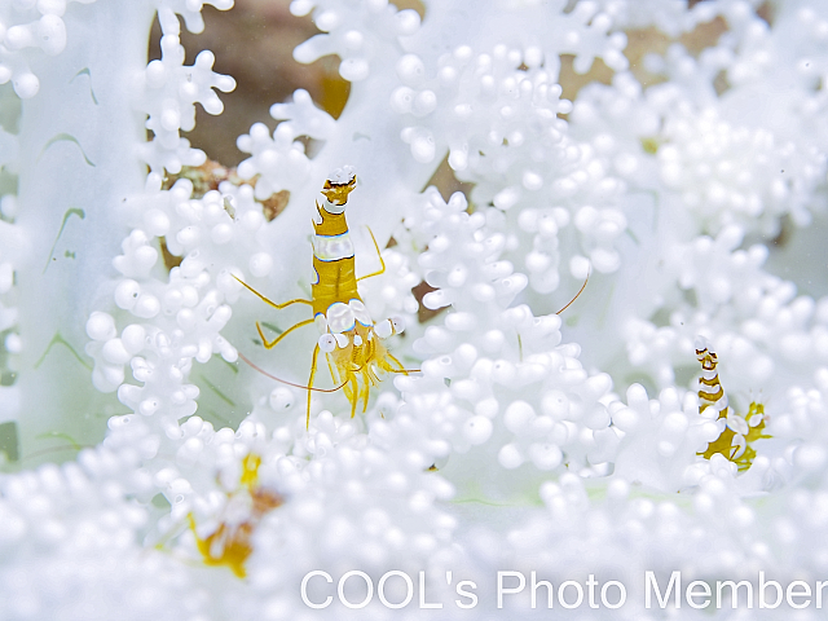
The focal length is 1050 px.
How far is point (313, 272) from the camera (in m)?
0.063
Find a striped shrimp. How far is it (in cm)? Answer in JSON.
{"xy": [340, 305], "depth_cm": 6.1}
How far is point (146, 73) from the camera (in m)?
0.058
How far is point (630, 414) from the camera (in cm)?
5.3
